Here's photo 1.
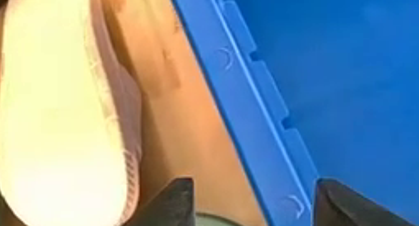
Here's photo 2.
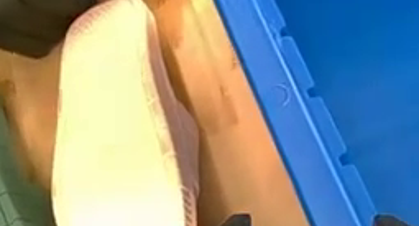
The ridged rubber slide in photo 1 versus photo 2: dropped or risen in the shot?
Risen
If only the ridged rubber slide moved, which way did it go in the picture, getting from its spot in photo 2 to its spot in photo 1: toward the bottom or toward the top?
Toward the top
